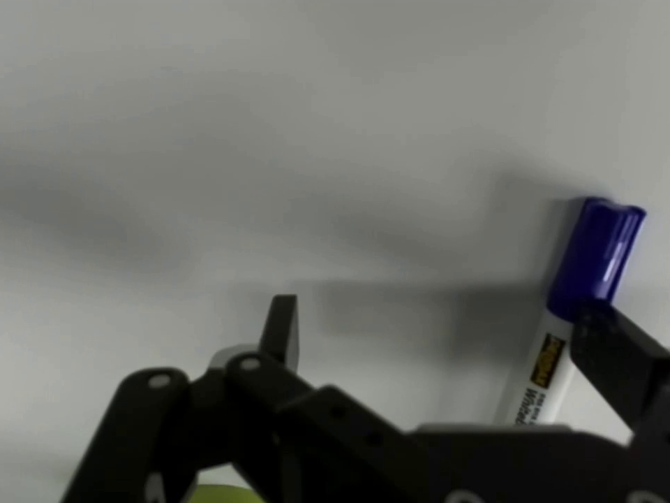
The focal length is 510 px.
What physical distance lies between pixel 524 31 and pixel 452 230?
62 mm

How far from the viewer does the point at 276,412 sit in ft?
0.312

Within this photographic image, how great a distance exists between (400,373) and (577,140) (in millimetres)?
101

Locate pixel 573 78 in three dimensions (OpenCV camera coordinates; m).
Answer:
(0.070, -0.051, 0.150)

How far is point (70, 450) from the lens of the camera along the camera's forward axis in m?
0.207

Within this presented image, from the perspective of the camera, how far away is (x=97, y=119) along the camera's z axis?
0.508 feet

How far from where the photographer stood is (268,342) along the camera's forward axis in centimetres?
12.8

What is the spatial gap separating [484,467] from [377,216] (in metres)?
0.095

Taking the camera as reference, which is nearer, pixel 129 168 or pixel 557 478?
pixel 557 478

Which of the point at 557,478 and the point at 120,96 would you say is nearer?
the point at 557,478

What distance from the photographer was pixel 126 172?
6.35 inches

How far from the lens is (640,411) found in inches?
4.97

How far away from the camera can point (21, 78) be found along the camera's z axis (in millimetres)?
150

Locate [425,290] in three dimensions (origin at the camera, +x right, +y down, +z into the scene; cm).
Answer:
(3.2, 1.4, 17.9)

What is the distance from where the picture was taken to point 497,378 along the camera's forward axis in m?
0.194

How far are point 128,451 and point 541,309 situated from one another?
144 millimetres

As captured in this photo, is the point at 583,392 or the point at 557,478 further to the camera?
the point at 583,392

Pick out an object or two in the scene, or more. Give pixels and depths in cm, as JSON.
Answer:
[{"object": "marker", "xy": [563, 311], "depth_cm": 16.8}]
